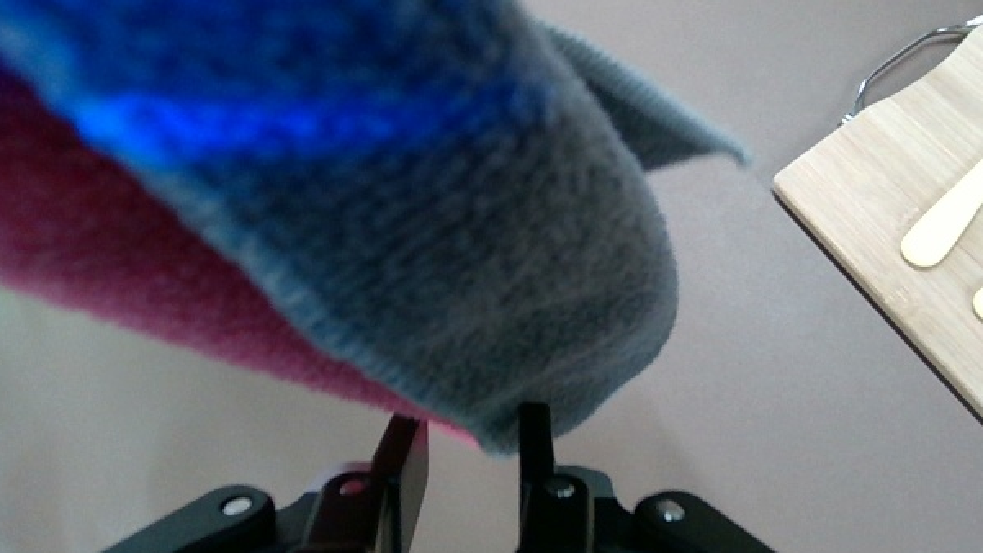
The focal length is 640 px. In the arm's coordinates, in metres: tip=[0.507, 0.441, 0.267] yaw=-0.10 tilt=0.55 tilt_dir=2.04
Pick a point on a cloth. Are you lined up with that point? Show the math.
Cloth: at (259, 7)
Going straight down, the gripper lands at: (628, 433)
Offset right in the image ≈ 0.028 m (measured parallel to the ground, though from here the point appears left of the landing spot)
Offset up in the image ≈ 0.038 m
Image right, in the arm's axes = (cos(yaw), sin(yaw)) = (cos(-0.10), sin(-0.10)) = (0.995, -0.100)
Image up, in the arm's axes = (-sin(yaw), cos(yaw)) = (0.100, 0.995)
Move = offset right · image right + offset up · image up = 0.028 · (0.995, -0.100) + 0.038 · (0.100, 0.995) = (0.032, 0.035) m
New position = tip + move = (0.507, 0.441) + (0.032, 0.035) = (0.539, 0.476) m
Distance to move = √(0.032² + 0.035²) = 0.047 m
Lined up (within 0.02 m)? 0.047 ≥ 0.02, so no
